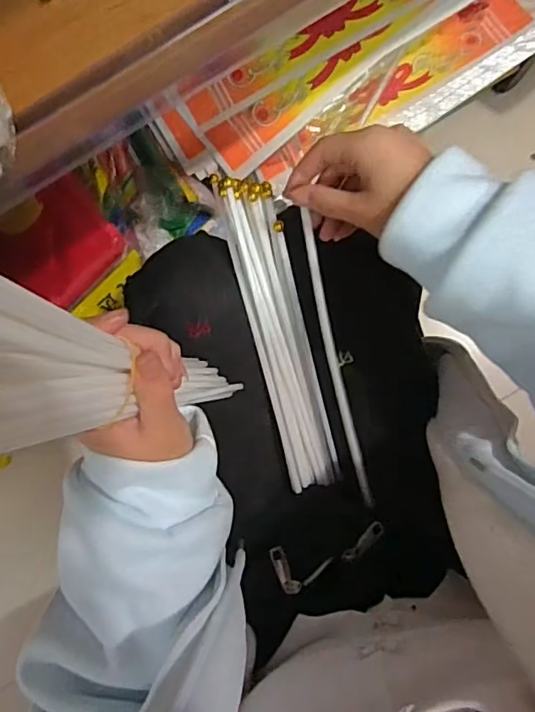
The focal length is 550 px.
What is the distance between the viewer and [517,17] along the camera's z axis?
64.2 centimetres

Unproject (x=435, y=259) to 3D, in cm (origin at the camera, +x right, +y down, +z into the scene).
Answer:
(9.8, -5.7, 32.0)

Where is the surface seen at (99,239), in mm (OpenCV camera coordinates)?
(-193, -134, 630)

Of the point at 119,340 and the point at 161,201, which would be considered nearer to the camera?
the point at 119,340

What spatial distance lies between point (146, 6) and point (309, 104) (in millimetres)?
293

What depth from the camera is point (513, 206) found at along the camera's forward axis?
0.975 ft

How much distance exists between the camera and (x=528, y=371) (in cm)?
33.5

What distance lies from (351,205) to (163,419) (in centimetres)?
18.2

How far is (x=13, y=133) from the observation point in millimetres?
340

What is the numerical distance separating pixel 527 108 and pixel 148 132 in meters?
0.648

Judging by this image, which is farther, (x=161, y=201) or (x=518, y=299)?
(x=161, y=201)

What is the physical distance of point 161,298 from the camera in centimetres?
48.4

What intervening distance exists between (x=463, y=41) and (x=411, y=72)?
6.7 cm

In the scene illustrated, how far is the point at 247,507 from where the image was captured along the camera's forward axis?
49.3 cm

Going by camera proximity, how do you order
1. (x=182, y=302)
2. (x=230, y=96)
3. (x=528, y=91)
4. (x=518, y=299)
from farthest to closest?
(x=528, y=91) → (x=230, y=96) → (x=182, y=302) → (x=518, y=299)

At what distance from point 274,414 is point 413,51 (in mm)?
498

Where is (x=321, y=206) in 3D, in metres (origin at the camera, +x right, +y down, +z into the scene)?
(0.036, -0.100, 0.368)

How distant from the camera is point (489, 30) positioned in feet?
2.133

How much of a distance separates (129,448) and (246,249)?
0.206 metres

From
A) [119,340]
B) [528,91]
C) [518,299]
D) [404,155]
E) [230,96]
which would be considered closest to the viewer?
[119,340]

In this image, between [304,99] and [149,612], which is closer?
[149,612]

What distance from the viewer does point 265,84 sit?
60.8cm

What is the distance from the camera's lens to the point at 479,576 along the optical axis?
29.1 centimetres
